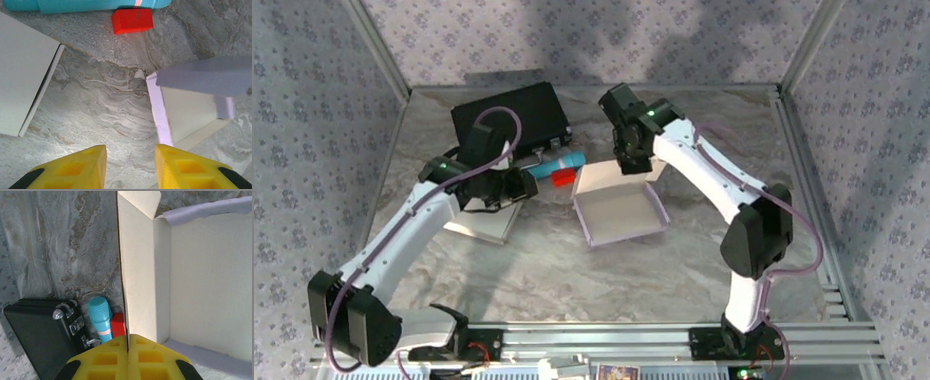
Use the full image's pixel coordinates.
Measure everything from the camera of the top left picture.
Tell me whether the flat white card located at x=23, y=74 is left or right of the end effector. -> My answer: left.
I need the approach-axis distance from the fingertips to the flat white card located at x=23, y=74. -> Estimated 10.5 cm.
